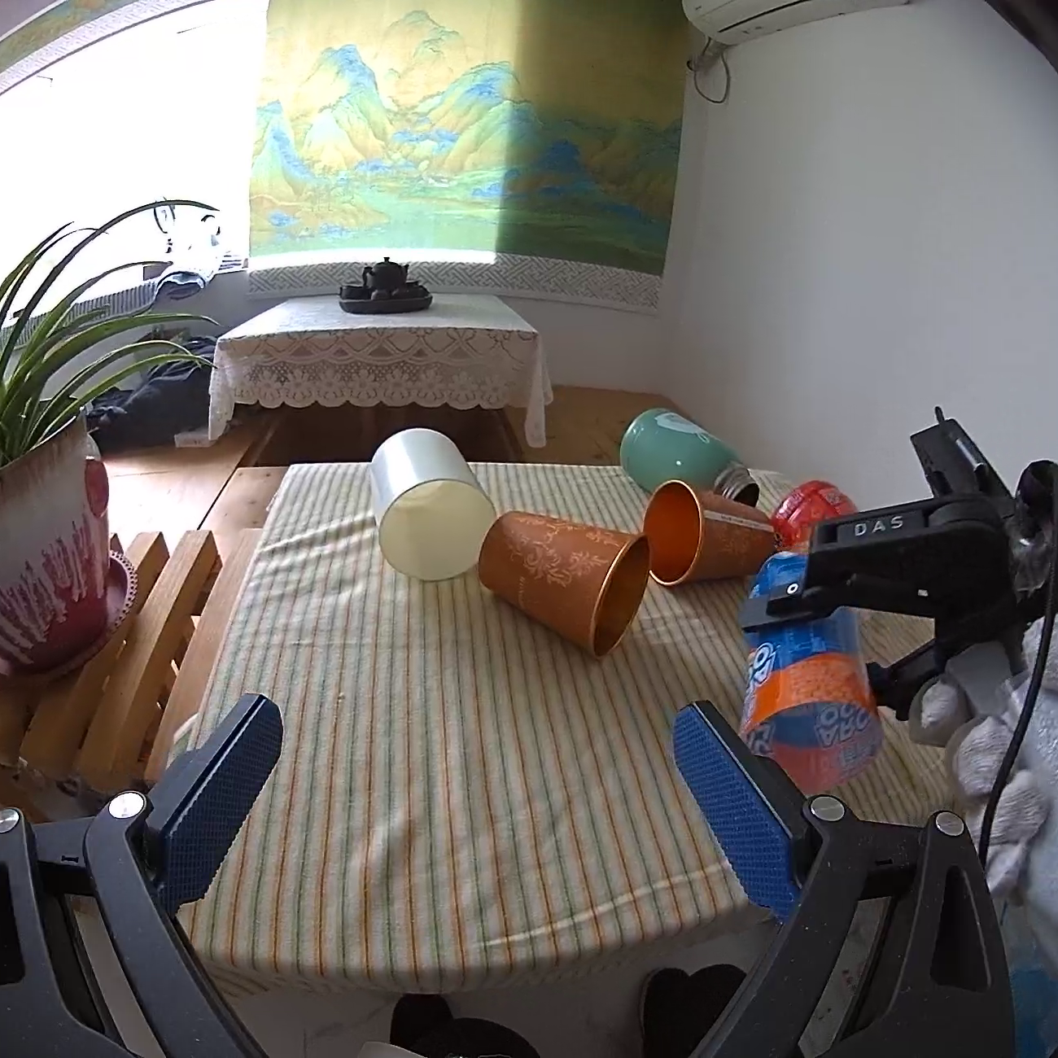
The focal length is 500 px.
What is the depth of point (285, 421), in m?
1.383
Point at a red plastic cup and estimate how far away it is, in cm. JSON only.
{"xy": [815, 504], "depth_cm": 31.0}
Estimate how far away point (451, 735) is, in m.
0.232
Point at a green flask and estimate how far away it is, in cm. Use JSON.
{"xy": [676, 451], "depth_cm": 39.5}
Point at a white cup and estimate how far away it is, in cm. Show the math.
Position in the image: (432, 504)
Edges: (374, 512), (488, 496)
Span in the image = √((488 − 374)² + (512 − 496)²) = 115 px
Physical span ≈ 6.9 cm
Depth = focal length × physical span ÷ span in the image = 500 × 6.9 ÷ 115 = 30.0 cm
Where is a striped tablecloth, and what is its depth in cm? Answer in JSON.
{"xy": [436, 774], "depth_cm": 21.3}
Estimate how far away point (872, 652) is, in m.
0.286
